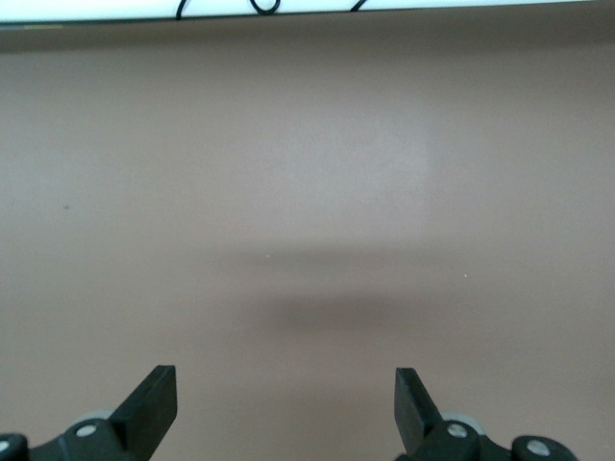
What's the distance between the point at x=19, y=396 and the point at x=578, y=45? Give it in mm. About 957 mm apart.
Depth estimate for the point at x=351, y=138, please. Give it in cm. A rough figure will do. About 51 cm.
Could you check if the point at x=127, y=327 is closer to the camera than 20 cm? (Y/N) N
